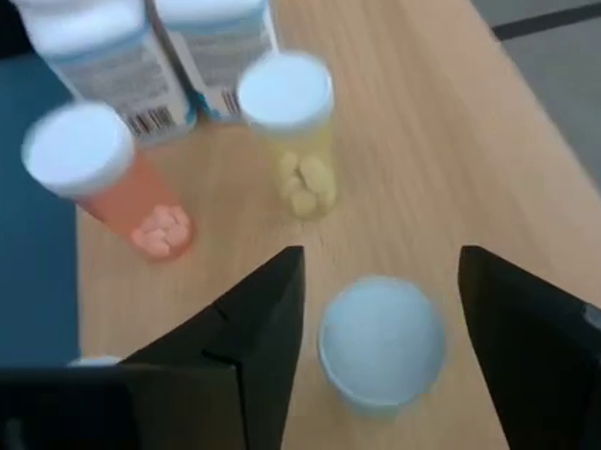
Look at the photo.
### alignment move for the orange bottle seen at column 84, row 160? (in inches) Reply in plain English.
Go 3.1 in left and 0.8 in up.

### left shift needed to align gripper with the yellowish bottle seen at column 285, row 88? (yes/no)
Yes.

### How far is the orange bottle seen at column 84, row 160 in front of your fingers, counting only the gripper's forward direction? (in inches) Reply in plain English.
Roughly 0.7 in ahead of the tips.

